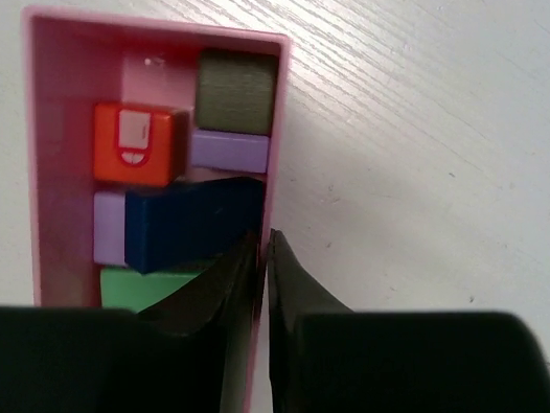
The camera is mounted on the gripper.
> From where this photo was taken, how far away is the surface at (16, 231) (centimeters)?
Roughly 20.2 centimeters from the viewpoint.
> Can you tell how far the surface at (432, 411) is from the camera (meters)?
I'd say 0.030 meters.
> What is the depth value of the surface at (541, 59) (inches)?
That's 7.1 inches.
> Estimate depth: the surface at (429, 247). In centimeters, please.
Depth: 20.5 centimeters.
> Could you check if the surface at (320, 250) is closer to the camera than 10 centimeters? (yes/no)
No
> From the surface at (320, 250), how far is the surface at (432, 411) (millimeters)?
About 176 millimeters, straight-line.
